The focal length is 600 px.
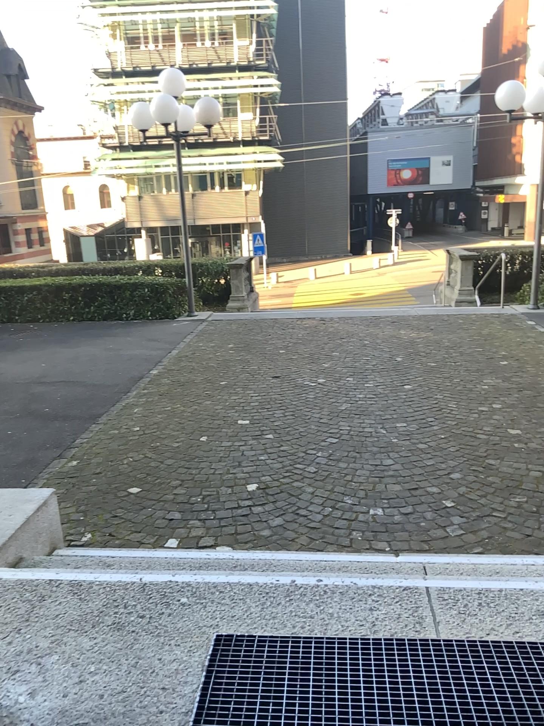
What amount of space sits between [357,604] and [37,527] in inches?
69.6

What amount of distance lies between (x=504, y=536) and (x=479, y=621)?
4.53 feet

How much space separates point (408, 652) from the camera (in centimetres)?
202

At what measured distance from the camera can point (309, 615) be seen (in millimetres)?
2250

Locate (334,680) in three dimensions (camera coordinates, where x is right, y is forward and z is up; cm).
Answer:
(20, 191, -104)

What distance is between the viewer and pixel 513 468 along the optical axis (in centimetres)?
432

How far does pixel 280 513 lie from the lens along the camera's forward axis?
3842 millimetres

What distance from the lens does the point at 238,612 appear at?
2.29 m

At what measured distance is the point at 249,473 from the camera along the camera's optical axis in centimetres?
445

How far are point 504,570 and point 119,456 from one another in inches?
125

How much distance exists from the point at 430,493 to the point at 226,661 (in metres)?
2.35

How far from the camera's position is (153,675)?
78.2 inches

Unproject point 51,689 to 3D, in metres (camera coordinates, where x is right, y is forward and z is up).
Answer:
(-0.71, 1.96, -1.09)

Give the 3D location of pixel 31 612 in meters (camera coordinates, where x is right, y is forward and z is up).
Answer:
(-0.93, 2.34, -1.00)

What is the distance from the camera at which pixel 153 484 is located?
431cm

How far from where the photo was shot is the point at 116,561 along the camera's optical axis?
2709mm
